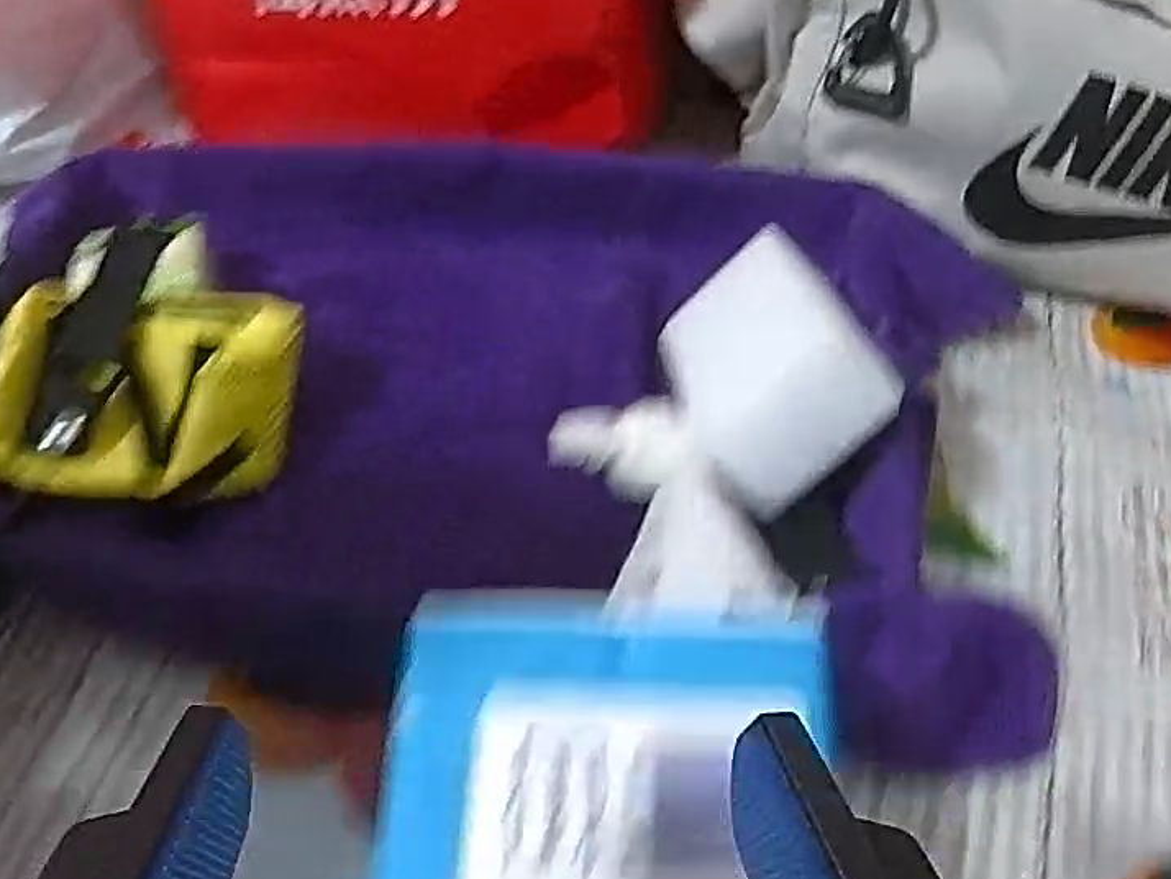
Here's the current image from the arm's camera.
Which way along the image's horizontal axis does the grey Nike bag near (1140, 69) need to go to meet the purple towel near (484, 292)? Reply with left or right.
left
State whether the grey Nike bag near (1140, 69) lies to the right or left of the white foam block near (784, 387) as seen in the image.
right
Do you think the white foam block near (784, 387) is too wide for the gripper fingers if they open to 5 inches?
no
So to get the purple towel near (484, 292) to the white foam block near (784, 387), are we moving it closer to the camera or farther from the camera?
closer
